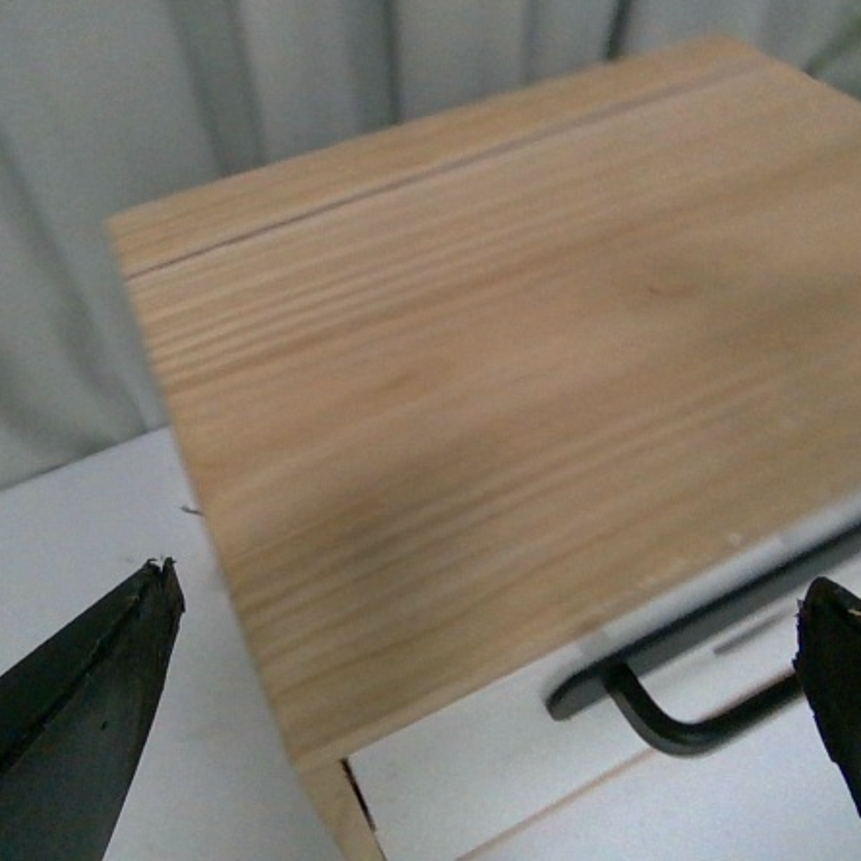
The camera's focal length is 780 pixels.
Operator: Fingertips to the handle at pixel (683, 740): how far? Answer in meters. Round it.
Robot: Approximately 0.16 m.
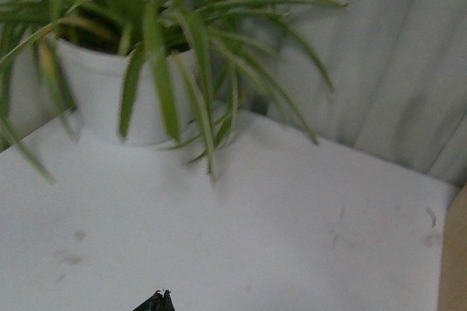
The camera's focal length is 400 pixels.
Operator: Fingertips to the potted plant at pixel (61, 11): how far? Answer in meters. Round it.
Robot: Approximately 0.43 m.
